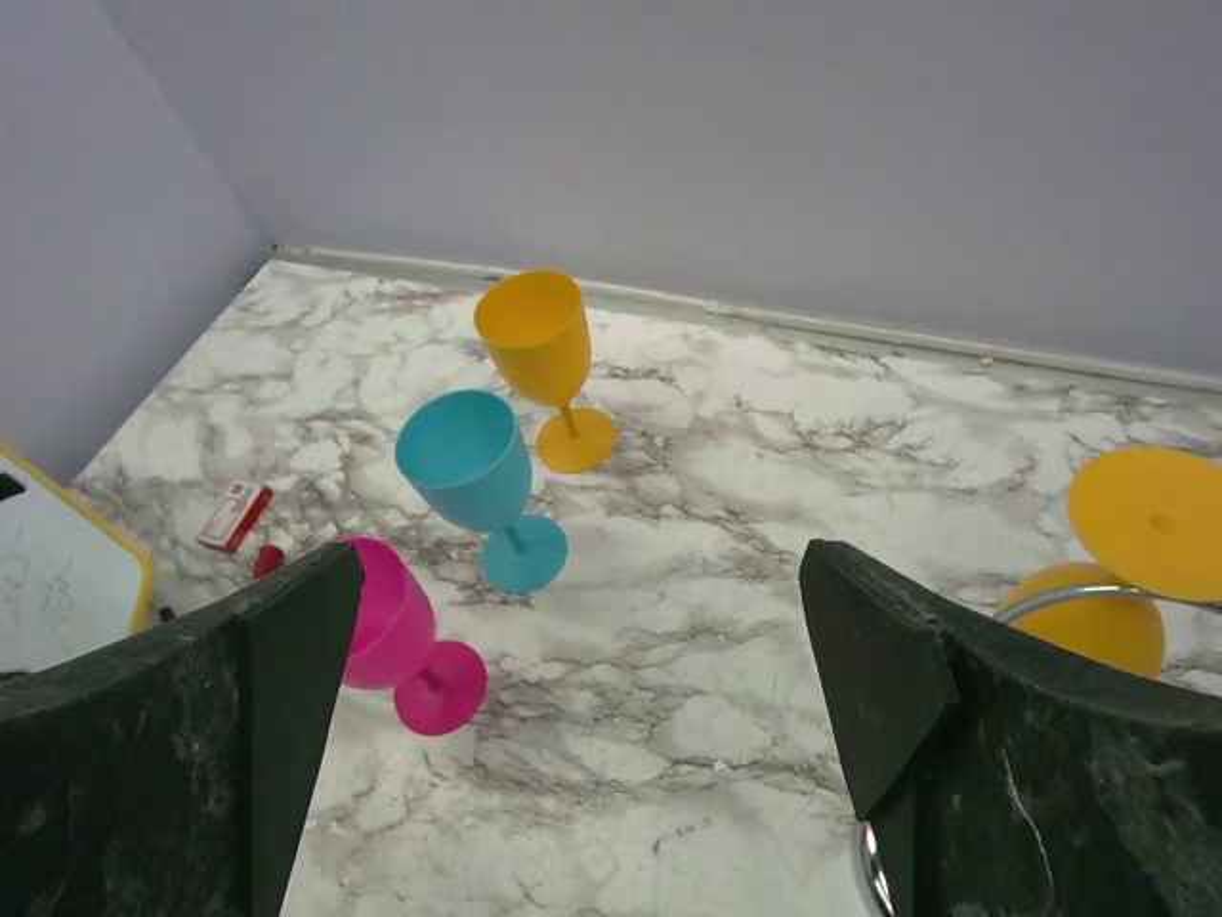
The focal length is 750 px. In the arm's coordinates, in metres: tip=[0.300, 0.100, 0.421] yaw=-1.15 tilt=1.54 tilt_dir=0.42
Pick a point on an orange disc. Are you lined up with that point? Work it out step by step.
Orange disc: pixel (1142, 501)
Where the gripper would land, going straight down: (717, 882)
Error right in the image ≈ 0.202 m
Error up in the image ≈ 0.095 m
Image right, in the arm's axes = (cos(yaw), sin(yaw)) = (cos(-1.15), sin(-1.15)) = (0.408, -0.913)
Image up, in the arm's axes = (-sin(yaw), cos(yaw)) = (0.913, 0.408)
Move = error right × image right + error up × image up = 0.202 × (0.408, -0.913) + 0.095 × (0.913, 0.408) = (0.169, -0.146) m
Target = tip + move = (0.300, 0.100) + (0.169, -0.146) = (0.469, -0.046) m
Distance to move = √(0.169² + (-0.146)²) = 0.223 m
Lined up (within 0.02 m)? 0.223 ≥ 0.02, so no
